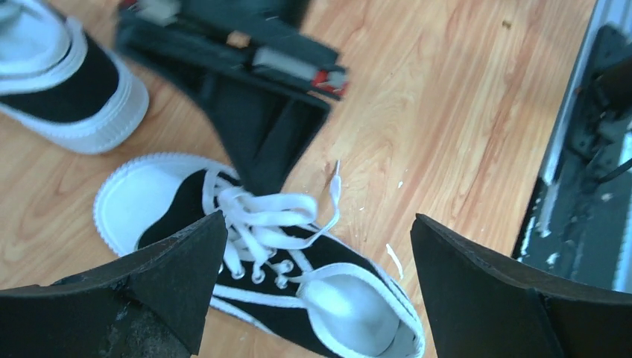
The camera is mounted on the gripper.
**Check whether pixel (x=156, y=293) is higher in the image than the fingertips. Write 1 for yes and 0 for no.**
0

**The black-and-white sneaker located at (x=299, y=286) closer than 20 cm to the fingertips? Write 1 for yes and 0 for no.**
1

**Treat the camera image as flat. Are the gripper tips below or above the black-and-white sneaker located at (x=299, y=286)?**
above

